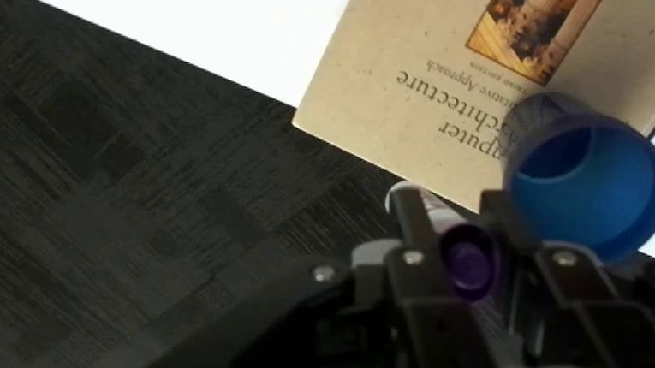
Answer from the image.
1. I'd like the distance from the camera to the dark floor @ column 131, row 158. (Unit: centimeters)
119.2 cm
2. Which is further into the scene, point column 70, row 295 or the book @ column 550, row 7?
Point column 70, row 295
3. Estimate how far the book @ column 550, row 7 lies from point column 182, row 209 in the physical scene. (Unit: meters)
0.989 m
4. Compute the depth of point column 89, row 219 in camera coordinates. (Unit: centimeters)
125.6 cm
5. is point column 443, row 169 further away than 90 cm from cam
No
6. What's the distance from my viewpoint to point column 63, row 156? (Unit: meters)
1.202 m
